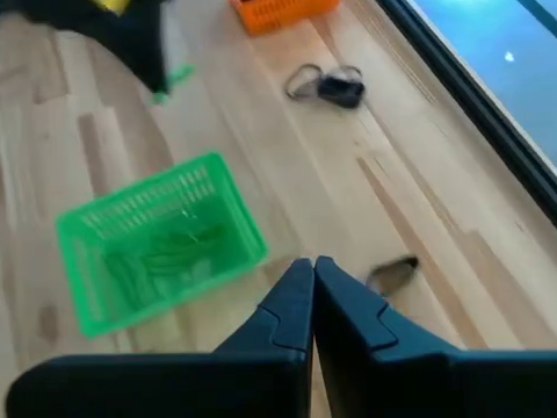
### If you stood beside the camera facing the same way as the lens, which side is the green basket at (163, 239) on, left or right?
left

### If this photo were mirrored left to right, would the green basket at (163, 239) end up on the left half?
no

